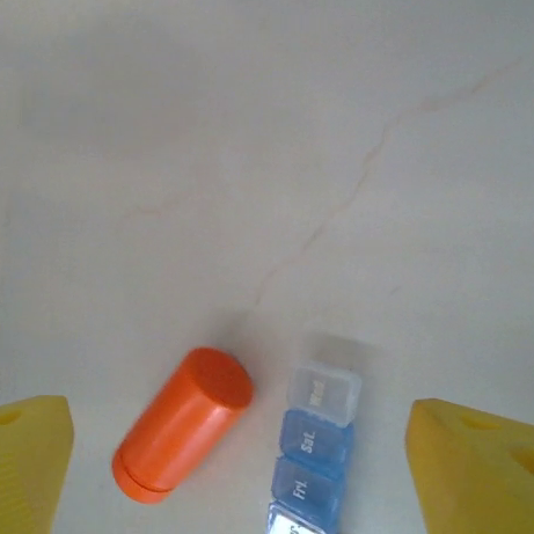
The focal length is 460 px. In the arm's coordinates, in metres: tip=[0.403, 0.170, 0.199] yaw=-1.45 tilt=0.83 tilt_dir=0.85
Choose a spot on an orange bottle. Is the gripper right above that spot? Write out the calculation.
Orange bottle: pixel (207, 392)
Going straight down, the gripper lands at: (442, 352)
Offset right in the picture ≈ -0.126 m
Offset up in the picture ≈ -0.028 m
Picture right, in the arm's axes = (cos(yaw), sin(yaw)) = (cos(-1.45), sin(-1.45)) = (0.121, -0.993)
Picture up, in the arm's axes = (-sin(yaw), cos(yaw)) = (0.993, 0.121)
Move = offset right · picture right + offset up · picture up = -0.126 · (0.121, -0.993) + (-0.028) · (0.993, 0.121) = (-0.043, 0.122) m
New position = tip + move = (0.403, 0.170) + (-0.043, 0.122) = (0.360, 0.292) m
Length of the move = √((-0.043)² + 0.122²) = 0.129 m
Lined up (within 0.02 m)? 0.129 ≥ 0.02, so no
